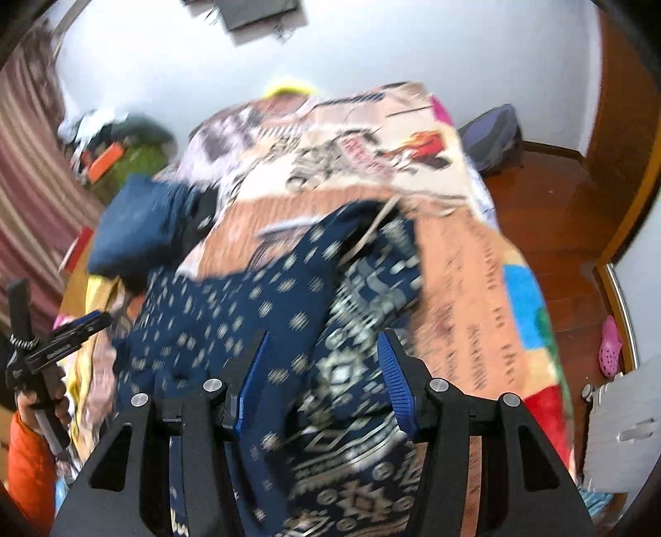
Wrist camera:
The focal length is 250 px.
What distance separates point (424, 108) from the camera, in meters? 0.531 m
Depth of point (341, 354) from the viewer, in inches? 6.7 in
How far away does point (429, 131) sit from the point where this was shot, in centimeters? 49.2 cm
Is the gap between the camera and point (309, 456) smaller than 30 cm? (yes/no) Yes
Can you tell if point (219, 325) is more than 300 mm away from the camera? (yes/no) No
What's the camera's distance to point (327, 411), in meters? 0.147 m
